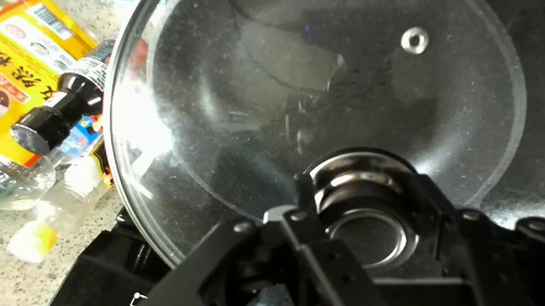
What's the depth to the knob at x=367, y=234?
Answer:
15.3 centimeters
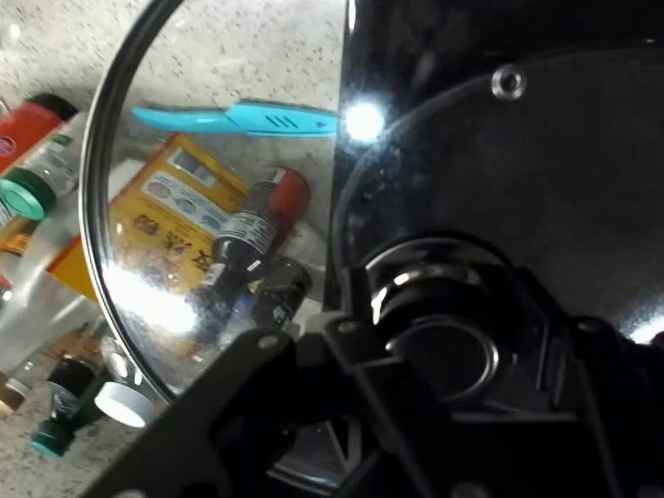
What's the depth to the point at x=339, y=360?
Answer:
11.3 centimeters
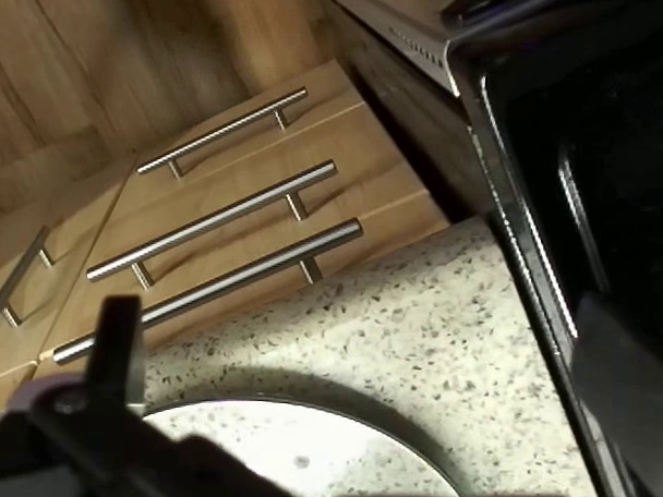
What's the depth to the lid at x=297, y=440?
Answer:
41.0 centimeters
